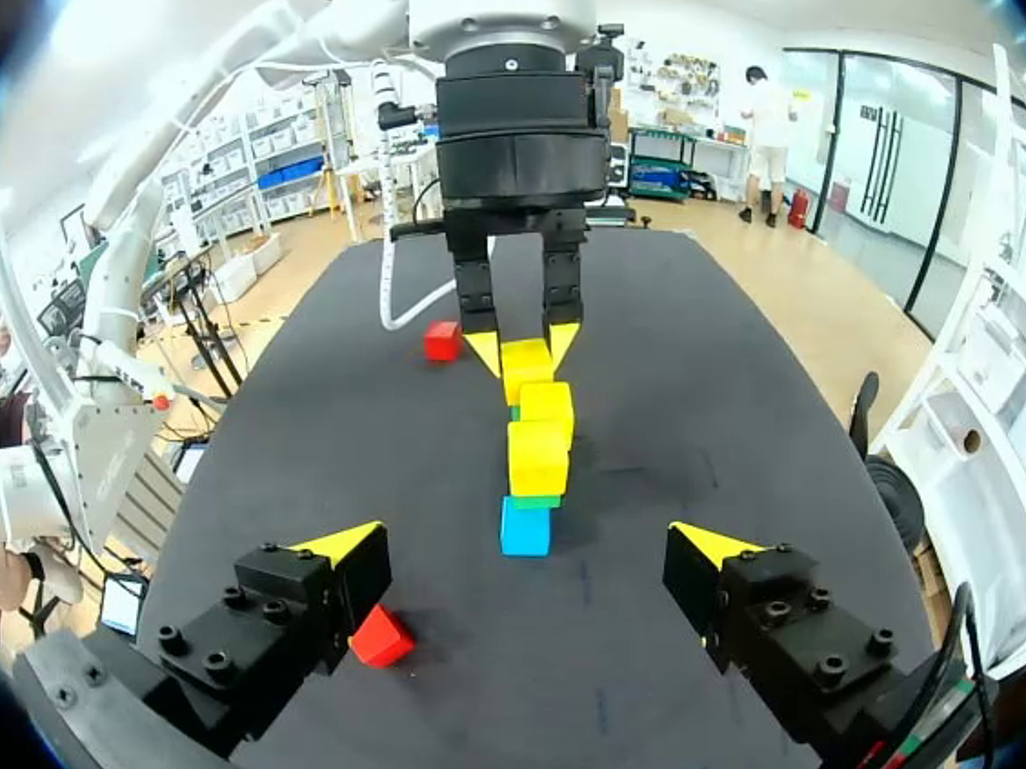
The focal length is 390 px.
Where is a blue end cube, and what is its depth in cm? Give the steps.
Pixel: (524, 526)
Edge pixels: (501, 527), (552, 527)
Size in pixels = 552 - 501 = 51 px
Actual size ≈ 3.2 cm
Depth = focal length · actual size / size in pixels = 390 · 3.2 / 51 = 24.5 cm
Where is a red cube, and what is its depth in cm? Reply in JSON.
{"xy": [381, 639], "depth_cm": 16.9}
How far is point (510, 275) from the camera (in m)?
0.527
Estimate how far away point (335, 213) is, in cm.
333.2
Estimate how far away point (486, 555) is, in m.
0.242
